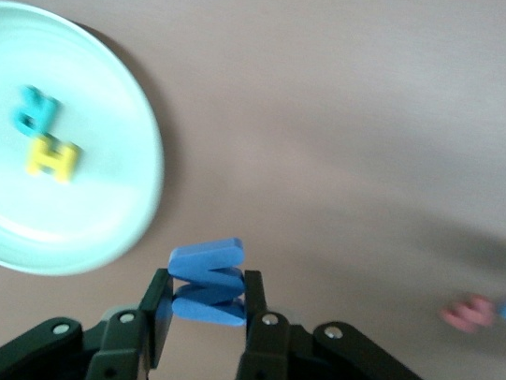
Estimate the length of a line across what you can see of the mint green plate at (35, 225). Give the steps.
Real size ≈ 19.4 cm
Opposite edges: (45, 11), (45, 273)
Size in the image = 273 − 11 = 262 px
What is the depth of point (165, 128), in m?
0.27
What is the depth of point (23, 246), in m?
0.29
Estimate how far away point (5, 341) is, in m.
0.35
